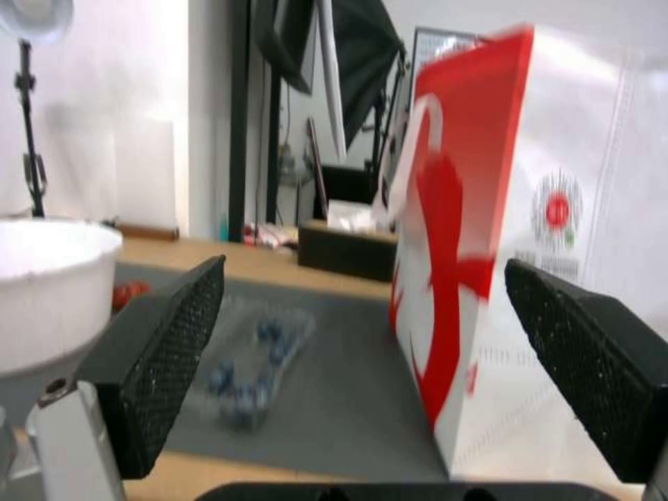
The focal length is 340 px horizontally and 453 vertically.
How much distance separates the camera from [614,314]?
0.084 metres

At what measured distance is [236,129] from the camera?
3.284 ft

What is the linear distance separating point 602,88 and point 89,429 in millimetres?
325

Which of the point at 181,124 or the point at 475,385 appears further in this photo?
the point at 181,124

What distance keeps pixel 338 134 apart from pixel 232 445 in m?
1.146

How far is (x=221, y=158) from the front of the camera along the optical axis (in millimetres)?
1108

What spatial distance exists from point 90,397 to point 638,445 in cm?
11.1

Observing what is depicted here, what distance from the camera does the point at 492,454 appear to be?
291 mm

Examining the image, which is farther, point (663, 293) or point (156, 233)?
point (156, 233)

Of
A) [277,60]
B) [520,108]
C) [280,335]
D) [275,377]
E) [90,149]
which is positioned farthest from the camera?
[277,60]

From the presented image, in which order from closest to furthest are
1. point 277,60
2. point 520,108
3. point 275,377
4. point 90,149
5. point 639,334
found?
point 639,334 < point 520,108 < point 275,377 < point 90,149 < point 277,60

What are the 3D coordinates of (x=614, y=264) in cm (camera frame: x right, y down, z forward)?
(22.5, 0.6, 26.6)

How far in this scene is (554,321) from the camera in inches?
3.71

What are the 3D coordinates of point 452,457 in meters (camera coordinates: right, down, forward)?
(0.105, 0.134, 0.295)

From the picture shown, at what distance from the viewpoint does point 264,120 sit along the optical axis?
4.446ft

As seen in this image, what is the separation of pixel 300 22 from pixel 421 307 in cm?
119.9

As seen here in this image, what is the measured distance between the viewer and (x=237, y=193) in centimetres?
104.4

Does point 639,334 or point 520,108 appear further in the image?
point 520,108

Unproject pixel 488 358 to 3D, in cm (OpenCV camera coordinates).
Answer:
(12.7, 6.4, 27.6)

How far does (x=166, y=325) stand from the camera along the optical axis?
0.080m

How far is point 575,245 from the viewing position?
262mm

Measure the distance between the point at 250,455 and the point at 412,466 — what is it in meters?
0.149

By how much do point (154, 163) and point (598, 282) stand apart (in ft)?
2.932
